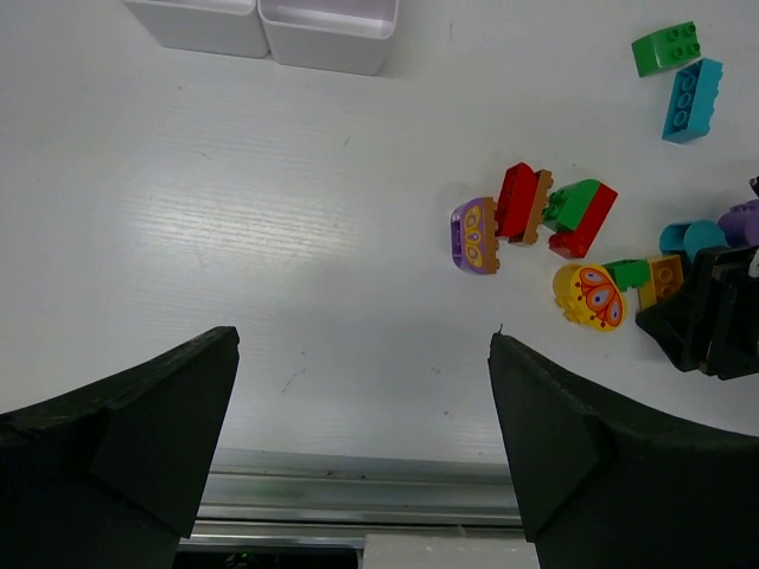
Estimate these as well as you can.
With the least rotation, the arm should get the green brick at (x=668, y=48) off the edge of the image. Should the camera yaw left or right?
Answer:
Left
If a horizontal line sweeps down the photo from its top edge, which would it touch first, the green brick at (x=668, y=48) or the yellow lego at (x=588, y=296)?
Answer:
The green brick
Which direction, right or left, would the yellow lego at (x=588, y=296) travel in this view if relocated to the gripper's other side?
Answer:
Left
